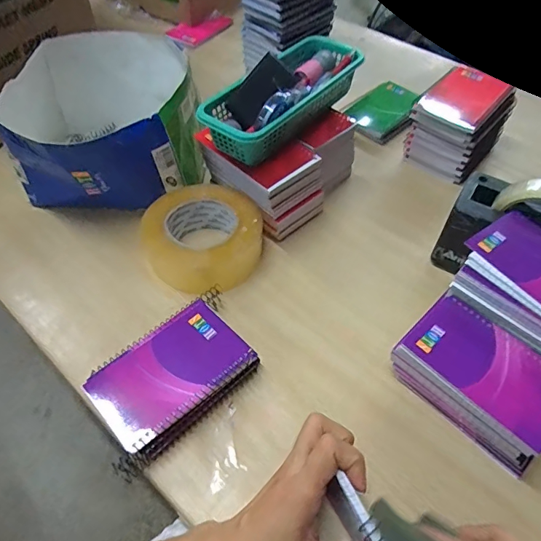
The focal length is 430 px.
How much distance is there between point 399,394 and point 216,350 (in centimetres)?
18.1

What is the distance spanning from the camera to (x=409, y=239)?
21.89 inches

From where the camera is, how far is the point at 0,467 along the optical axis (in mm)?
1285

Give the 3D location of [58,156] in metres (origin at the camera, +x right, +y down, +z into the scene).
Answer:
(-0.231, -0.124, 0.480)

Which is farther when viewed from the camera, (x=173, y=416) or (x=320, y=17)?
(x=320, y=17)

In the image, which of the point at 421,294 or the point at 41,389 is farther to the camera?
the point at 41,389

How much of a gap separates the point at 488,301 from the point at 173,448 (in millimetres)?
317

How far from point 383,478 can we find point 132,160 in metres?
0.42

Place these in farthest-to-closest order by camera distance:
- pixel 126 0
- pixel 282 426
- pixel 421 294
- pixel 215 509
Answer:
pixel 126 0 → pixel 421 294 → pixel 282 426 → pixel 215 509

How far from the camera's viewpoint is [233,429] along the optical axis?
39.8 centimetres

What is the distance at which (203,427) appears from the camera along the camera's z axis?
39.9cm

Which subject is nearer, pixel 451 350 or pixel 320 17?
pixel 451 350

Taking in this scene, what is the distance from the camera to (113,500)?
3.956ft

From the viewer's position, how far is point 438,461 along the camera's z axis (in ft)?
1.25

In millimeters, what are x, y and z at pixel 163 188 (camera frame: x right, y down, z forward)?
(-132, -102, 541)

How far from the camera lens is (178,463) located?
38.0 cm

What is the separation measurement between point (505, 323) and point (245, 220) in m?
0.29

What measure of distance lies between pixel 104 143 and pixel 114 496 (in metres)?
1.10

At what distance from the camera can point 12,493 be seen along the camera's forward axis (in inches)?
48.96

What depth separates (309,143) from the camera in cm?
53.2

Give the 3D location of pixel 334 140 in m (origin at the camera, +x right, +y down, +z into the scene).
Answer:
(0.080, -0.161, 0.542)

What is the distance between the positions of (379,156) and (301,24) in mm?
262

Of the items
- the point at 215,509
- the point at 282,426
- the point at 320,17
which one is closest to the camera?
the point at 215,509
